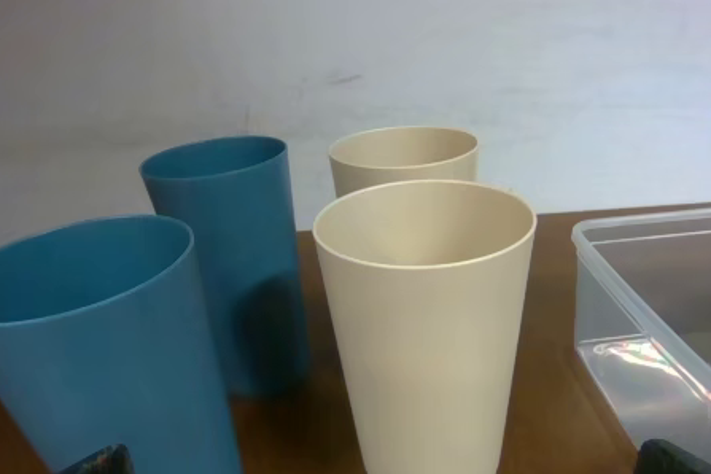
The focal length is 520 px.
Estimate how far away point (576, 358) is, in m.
0.389
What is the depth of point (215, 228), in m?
0.295
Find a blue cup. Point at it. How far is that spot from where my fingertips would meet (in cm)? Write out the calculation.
Where the fingertips would meet: at (386, 470), depth ≈ 9.5 cm
Blue cup: at (218, 180), depth ≈ 28.2 cm
Ahead = object depth − fingertip depth = 28.2 − 9.5 = 18.7 cm
Right of the fingertips ≈ -9.3 cm
Down from the fingertips ≈ -9.2 cm
Total distance = √(ahead² + right² + down²) = √(18.7² + (-9.3)² + (-9.2)²) = 22.8 cm
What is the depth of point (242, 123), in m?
0.567
